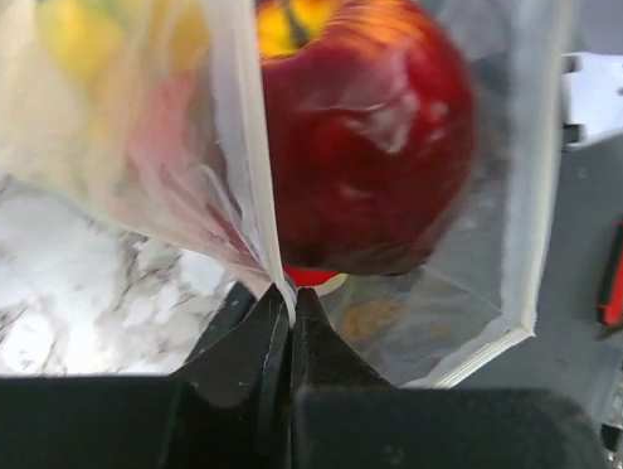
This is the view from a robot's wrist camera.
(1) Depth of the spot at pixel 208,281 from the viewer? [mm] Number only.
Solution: 356
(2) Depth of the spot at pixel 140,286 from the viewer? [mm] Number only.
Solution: 331
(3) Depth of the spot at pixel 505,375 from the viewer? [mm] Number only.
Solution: 530
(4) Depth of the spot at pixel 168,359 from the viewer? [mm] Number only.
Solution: 340
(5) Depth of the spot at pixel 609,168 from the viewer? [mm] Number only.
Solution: 641
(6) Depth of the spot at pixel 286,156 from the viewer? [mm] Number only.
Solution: 114
